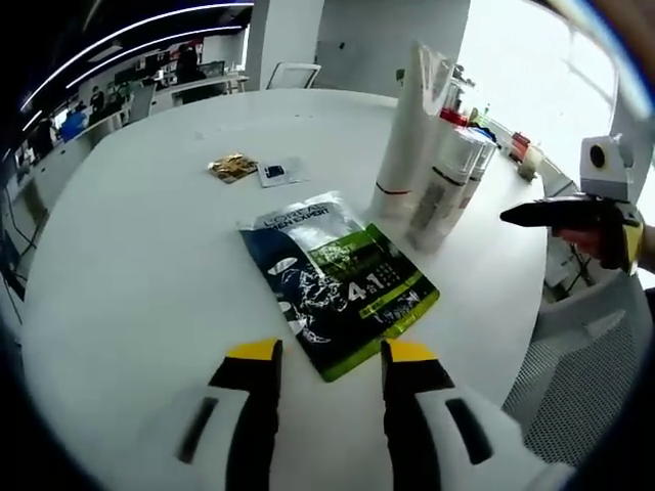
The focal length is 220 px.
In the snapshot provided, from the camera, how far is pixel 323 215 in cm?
21.7

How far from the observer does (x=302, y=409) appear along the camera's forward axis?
10.3 centimetres

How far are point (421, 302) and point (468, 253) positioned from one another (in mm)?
110

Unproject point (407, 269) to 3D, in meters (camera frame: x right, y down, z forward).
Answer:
(0.066, 0.022, 0.180)

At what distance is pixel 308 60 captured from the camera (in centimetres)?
210.5

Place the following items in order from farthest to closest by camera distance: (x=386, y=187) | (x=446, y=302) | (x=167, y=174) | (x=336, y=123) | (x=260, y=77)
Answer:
(x=260, y=77) → (x=336, y=123) → (x=167, y=174) → (x=386, y=187) → (x=446, y=302)

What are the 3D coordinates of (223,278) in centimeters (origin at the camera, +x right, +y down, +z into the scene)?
(-8.6, 2.7, 15.5)

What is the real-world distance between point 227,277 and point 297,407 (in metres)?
0.109

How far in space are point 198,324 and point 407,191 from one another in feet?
0.742

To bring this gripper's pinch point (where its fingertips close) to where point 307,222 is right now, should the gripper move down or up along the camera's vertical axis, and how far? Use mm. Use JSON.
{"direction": "up", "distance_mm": 72}

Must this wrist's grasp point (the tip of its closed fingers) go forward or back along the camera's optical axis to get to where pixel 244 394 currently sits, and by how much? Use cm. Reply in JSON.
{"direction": "back", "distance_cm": 6.2}

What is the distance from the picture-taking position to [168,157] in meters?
0.280

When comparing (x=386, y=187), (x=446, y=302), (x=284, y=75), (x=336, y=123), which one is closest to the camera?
(x=446, y=302)

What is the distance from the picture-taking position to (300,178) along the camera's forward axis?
0.264 metres

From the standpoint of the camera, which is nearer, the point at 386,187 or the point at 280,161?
the point at 386,187

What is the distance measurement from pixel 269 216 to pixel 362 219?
96 millimetres

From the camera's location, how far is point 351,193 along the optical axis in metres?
0.257

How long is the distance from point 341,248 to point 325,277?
3.5 cm

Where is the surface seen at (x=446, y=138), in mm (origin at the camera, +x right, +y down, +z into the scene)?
(92, -86, 142)

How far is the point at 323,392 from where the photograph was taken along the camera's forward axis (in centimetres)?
11.3

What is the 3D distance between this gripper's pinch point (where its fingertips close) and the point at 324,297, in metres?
0.031

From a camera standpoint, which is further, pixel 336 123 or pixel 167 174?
pixel 336 123

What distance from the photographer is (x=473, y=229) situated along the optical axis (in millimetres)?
254

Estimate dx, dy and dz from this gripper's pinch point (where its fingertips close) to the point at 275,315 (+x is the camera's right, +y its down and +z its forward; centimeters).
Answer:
(-3.7, 0.0, 1.9)

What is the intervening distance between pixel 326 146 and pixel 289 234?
22.7cm

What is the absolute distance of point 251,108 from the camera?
1.653ft

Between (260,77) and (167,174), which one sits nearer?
(167,174)
